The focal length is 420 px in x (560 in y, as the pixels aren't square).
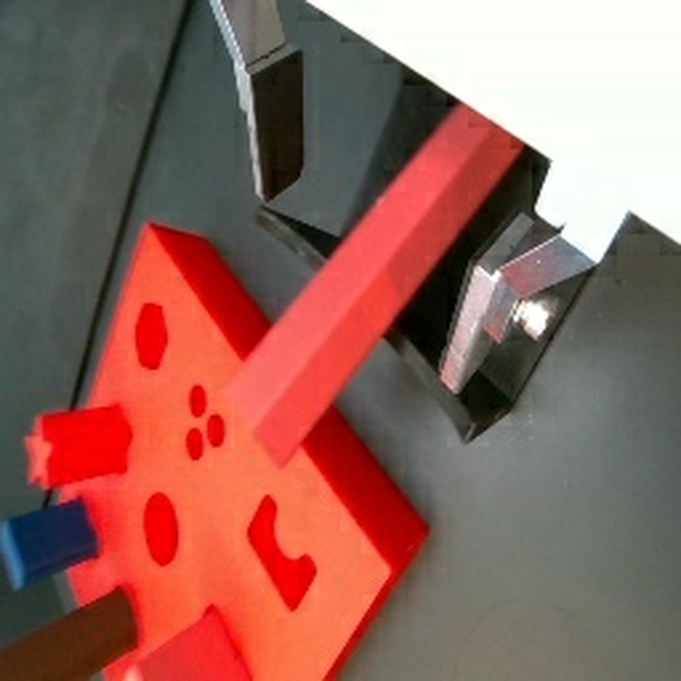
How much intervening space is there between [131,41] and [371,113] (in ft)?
0.71

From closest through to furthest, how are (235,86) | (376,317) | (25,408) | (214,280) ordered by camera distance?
(376,317), (214,280), (235,86), (25,408)

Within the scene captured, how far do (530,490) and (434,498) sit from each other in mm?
48

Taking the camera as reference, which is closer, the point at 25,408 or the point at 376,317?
the point at 376,317

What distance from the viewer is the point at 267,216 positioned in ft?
0.63

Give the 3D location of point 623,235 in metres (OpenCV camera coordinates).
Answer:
(0.125, -0.035, 0.177)

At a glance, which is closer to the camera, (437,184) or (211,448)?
(437,184)

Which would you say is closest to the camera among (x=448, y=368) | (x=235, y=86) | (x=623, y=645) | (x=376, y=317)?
(x=448, y=368)

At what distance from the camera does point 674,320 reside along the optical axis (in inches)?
6.61

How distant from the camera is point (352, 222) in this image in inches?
9.55

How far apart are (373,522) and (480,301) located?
0.12 metres

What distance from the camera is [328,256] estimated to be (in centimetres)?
19.3

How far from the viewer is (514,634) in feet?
0.66

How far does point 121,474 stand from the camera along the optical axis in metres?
0.30

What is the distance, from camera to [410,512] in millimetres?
224

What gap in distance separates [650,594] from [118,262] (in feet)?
1.38

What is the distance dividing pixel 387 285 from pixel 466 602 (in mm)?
139

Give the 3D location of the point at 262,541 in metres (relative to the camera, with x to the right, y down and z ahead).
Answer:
(-0.040, 0.083, 0.233)

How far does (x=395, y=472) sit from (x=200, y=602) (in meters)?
0.13

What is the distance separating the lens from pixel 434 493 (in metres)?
0.22

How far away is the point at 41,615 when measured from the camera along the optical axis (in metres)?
0.43

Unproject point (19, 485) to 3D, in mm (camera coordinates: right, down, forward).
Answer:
(-339, 116, 447)
